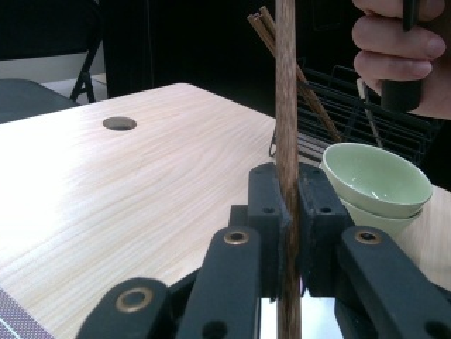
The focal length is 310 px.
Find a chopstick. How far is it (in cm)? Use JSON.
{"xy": [260, 19], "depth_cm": 36.5}
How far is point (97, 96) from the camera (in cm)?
162.3
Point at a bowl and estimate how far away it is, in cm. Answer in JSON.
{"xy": [377, 180], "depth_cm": 38.7}
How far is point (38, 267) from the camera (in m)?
0.251
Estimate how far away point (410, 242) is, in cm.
38.1
